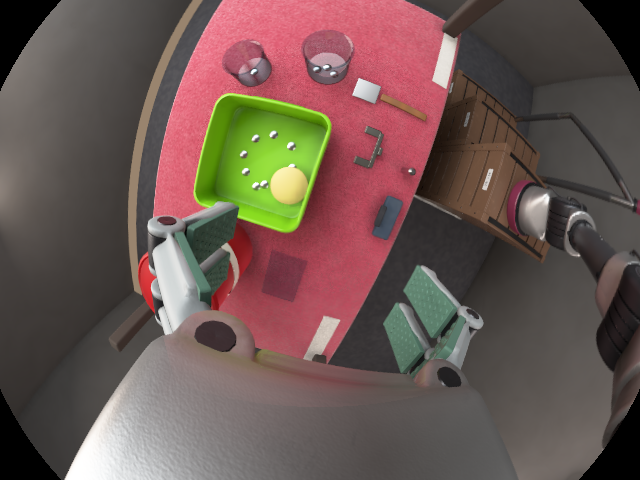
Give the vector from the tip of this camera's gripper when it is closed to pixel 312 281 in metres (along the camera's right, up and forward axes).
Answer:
(-0.023, -0.108, 0.521)

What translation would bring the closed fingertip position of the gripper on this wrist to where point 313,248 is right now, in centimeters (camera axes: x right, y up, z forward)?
(-1.9, -0.4, 48.4)

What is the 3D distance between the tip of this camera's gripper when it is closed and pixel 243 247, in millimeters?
460

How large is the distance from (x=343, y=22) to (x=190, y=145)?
58.1 cm

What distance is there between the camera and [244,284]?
0.66 m

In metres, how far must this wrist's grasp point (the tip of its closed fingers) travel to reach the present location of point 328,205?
0.46

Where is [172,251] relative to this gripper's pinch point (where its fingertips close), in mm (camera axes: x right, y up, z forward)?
(-46, 17, -72)

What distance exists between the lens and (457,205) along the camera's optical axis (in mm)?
617

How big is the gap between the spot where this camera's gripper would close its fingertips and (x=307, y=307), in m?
0.59

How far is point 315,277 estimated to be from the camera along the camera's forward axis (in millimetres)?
643

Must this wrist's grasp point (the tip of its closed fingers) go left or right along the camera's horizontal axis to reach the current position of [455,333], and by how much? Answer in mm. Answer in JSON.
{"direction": "right", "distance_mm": 50}

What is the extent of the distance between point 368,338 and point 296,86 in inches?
74.31

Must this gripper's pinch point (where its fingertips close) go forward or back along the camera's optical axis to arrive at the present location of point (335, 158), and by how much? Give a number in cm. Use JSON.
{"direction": "forward", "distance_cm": 39.7}

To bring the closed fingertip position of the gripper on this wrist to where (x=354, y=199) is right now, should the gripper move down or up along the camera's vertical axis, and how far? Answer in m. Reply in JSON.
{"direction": "up", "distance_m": 0.129}

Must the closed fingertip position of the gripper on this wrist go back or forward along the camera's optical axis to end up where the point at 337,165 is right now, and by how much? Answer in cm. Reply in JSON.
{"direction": "forward", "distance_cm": 40.4}

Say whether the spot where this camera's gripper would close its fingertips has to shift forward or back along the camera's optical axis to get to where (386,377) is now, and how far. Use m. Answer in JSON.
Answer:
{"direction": "back", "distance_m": 0.086}

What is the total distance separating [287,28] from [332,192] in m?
0.52

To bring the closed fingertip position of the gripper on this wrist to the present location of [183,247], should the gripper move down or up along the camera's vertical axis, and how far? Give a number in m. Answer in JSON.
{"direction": "up", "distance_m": 0.018}

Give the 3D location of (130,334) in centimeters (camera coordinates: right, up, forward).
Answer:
(-67.3, -33.6, 48.8)

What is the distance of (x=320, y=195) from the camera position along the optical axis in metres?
0.56
